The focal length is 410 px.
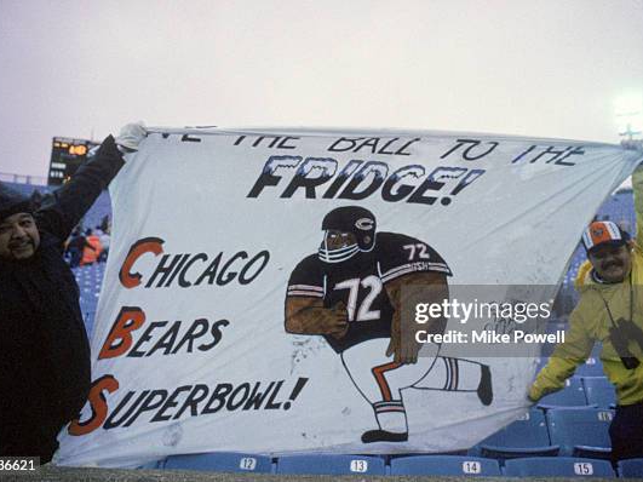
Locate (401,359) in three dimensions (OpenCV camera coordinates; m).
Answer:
(0.48, 0.70, 2.42)

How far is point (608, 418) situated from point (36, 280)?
3695mm

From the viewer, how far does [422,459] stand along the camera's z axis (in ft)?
7.18

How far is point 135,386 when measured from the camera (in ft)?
7.83

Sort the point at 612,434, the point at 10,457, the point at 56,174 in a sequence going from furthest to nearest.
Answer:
1. the point at 56,174
2. the point at 612,434
3. the point at 10,457

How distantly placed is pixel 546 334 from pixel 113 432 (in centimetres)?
263

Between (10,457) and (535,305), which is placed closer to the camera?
(10,457)

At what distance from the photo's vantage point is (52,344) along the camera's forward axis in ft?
6.53

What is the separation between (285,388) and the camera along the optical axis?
7.81ft

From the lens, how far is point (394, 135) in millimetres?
2705

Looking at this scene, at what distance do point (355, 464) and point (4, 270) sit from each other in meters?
1.98

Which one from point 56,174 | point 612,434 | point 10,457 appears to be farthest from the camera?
point 56,174

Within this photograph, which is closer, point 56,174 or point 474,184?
point 474,184

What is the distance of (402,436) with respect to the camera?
2.34m

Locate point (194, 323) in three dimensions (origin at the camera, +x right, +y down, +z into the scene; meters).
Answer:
(-0.75, 0.49, 2.45)

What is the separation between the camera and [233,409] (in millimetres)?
2363

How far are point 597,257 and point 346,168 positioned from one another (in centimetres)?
161

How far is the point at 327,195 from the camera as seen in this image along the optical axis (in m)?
2.62

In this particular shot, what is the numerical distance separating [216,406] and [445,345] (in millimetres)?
1379

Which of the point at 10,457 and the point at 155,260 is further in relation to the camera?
the point at 155,260

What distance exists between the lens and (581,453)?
2535 millimetres

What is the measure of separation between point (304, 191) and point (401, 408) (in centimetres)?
143

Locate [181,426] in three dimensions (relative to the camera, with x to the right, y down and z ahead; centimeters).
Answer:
(-79, 105, 234)
